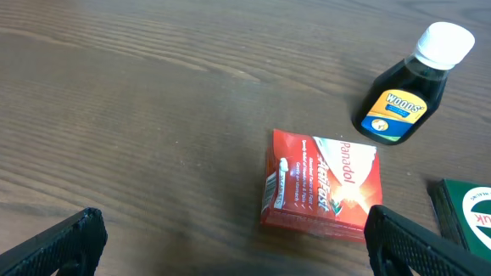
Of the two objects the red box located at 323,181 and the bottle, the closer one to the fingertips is the red box.
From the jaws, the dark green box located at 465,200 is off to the right as seen in the photo.
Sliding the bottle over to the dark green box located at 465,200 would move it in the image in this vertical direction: down.
